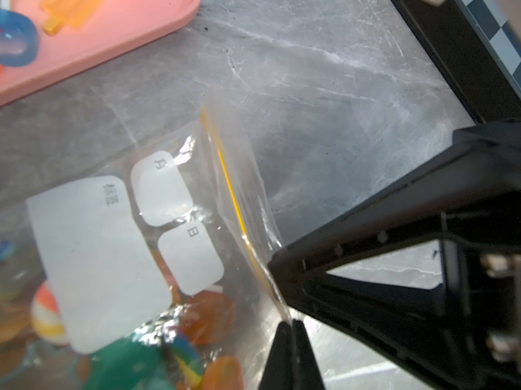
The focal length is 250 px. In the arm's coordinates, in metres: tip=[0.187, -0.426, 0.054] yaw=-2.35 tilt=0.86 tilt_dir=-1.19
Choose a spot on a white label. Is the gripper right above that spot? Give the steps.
White label: pixel (106, 281)
Where the gripper would land: (266, 320)
Offset right in the picture ~ -0.066 m
Offset up in the picture ~ 0.018 m
Picture right, in the arm's axes = (cos(yaw), sin(yaw)) = (cos(-2.35), sin(-2.35)) = (-0.703, -0.711)
Picture up, in the arm's axes = (-sin(yaw), cos(yaw)) = (0.711, -0.703)
Move = offset right * picture right + offset up * picture up = -0.066 * (-0.703, -0.711) + 0.018 * (0.711, -0.703) = (0.059, 0.034) m
New position = tip + move = (0.187, -0.426) + (0.059, 0.034) = (0.246, -0.392) m
Length of the move = sqrt(0.059**2 + 0.034**2) = 0.068 m
Lined up (within 0.02 m)? 0.068 >= 0.02, so no
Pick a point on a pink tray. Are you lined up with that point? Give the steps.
Pink tray: pixel (146, 10)
Where the gripper would land: (266, 320)
Offset right in the picture ~ -0.074 m
Offset up in the picture ~ 0.148 m
Picture right, in the arm's axes = (cos(yaw), sin(yaw)) = (cos(-2.35), sin(-2.35)) = (-0.703, -0.711)
Picture up, in the arm's axes = (-sin(yaw), cos(yaw)) = (0.711, -0.703)
Move = offset right * picture right + offset up * picture up = -0.074 * (-0.703, -0.711) + 0.148 * (0.711, -0.703) = (0.157, -0.051) m
New position = tip + move = (0.187, -0.426) + (0.157, -0.051) = (0.344, -0.477) m
Length of the move = sqrt(0.157**2 + (-0.051)**2) = 0.165 m
Lined up (within 0.02 m)? 0.165 >= 0.02, so no
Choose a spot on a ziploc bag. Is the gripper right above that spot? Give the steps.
Ziploc bag: pixel (116, 309)
Where the gripper would land: (266, 320)
Offset right in the picture ~ -0.061 m
Offset up in the picture ~ 0.010 m
Picture right, in the arm's axes = (cos(yaw), sin(yaw)) = (cos(-2.35), sin(-2.35)) = (-0.703, -0.711)
Picture up, in the arm's axes = (-sin(yaw), cos(yaw)) = (0.711, -0.703)
Move = offset right * picture right + offset up * picture up = -0.061 * (-0.703, -0.711) + 0.010 * (0.711, -0.703) = (0.050, 0.036) m
New position = tip + move = (0.187, -0.426) + (0.050, 0.036) = (0.237, -0.390) m
Length of the move = sqrt(0.050**2 + 0.036**2) = 0.062 m
Lined up (within 0.02 m)? 0.062 >= 0.02, so no
